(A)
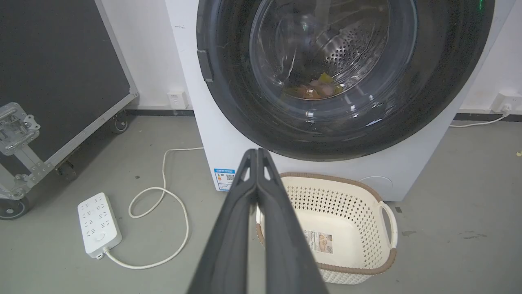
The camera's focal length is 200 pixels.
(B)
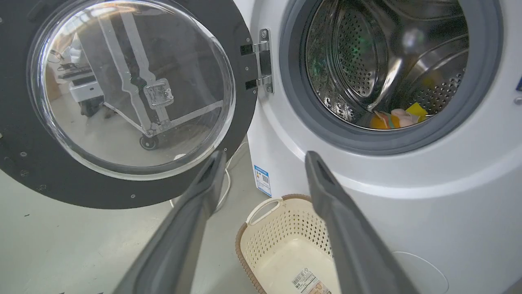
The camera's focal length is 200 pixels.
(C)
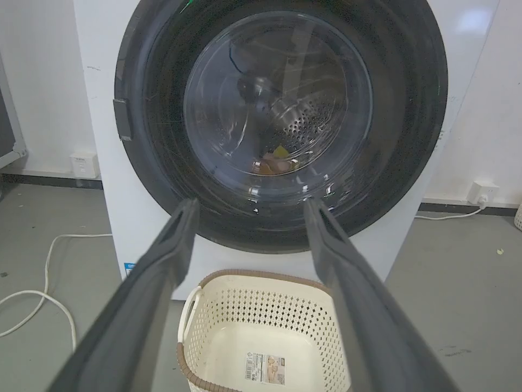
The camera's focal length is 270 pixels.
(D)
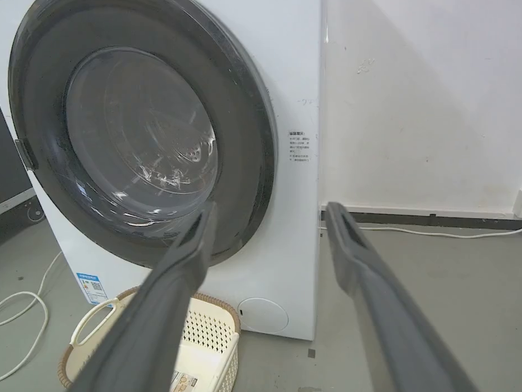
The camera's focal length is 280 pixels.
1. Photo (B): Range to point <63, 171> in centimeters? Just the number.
31.0
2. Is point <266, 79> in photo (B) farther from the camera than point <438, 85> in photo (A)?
Yes.
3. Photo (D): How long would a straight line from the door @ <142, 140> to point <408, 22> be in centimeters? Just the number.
77.3
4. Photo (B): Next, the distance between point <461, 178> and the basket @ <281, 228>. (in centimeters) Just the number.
41.6
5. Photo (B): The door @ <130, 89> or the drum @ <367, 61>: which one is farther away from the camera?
drum
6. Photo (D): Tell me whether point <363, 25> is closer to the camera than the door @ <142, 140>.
No.
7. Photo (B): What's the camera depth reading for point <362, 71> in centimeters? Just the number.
67.2
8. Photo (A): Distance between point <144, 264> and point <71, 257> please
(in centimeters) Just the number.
25.0
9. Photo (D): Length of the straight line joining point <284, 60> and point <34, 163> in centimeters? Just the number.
50.1
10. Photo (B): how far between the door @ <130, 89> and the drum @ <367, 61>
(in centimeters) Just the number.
67.7
